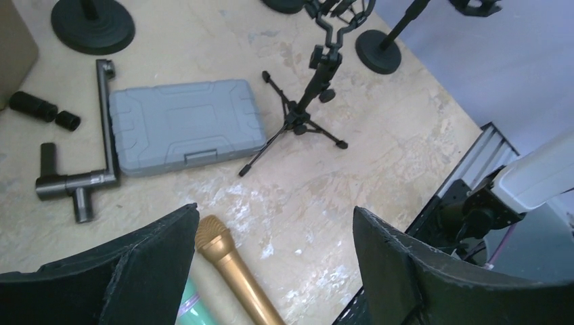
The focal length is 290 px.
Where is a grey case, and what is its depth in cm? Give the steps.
Pixel: (186, 125)
Opposite edges: (114, 136), (258, 112)
Apparent size = sqrt((258 - 114)^2 + (136 - 112)^2) = 146 px
Real size: about 19.4 cm
Distance from the camera = focal length * real size / apparent size = 290 * 19.4 / 146 = 38.5 cm
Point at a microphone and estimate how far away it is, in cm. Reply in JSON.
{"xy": [214, 240], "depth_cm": 36.0}
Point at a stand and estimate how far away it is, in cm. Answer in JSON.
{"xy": [92, 23], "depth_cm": 43.5}
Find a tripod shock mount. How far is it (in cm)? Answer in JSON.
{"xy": [325, 61], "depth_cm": 32.5}
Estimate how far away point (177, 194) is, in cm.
40.8
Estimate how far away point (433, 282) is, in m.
0.07
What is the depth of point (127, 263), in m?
0.08
